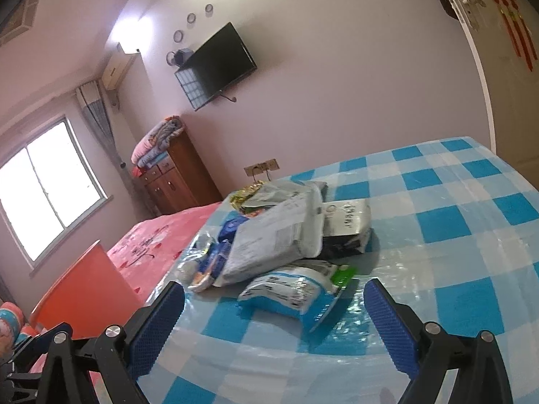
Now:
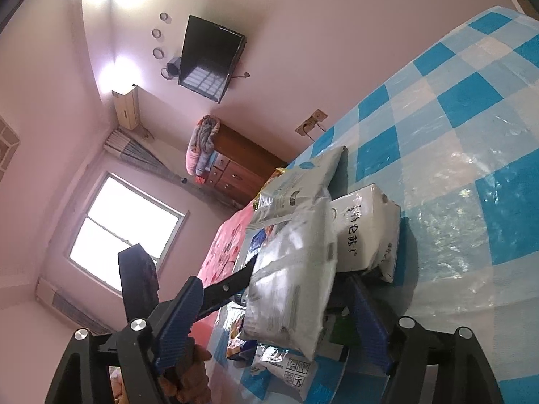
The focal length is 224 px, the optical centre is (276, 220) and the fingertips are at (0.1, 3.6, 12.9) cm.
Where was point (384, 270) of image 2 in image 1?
[362, 241]
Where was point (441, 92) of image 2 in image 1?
[405, 172]
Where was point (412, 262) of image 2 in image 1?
[376, 244]
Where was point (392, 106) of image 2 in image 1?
[368, 170]
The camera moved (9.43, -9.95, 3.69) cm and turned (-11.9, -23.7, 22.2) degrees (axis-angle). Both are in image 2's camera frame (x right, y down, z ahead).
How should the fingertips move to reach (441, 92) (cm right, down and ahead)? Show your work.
Match in image 1: (405, 172)
Lens distortion: too large to triangulate
Depth by eye ~ 14.5 cm
Right of the camera ~ 16.1 cm
Down from the camera ~ -12.5 cm
Offset = (right, down, depth) - fingertips = (16.1, -12.5, 14.5) - (0.1, 3.6, 12.9) = (16.0, -16.1, 1.6) cm
Would the fingertips close on that exact spot? no
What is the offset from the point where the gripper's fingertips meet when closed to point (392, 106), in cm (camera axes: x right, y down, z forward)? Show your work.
Match in image 1: (368, 170)
Lens distortion: too large to triangulate
Depth by eye ~ 21.8 cm
Right of the camera ~ 14.0 cm
Down from the camera ~ -13.8 cm
Offset = (right, down, depth) - fingertips = (14.0, -13.8, 21.8) - (0.1, 3.6, 12.9) = (13.9, -17.4, 8.9) cm
Would the fingertips close on that exact spot? no
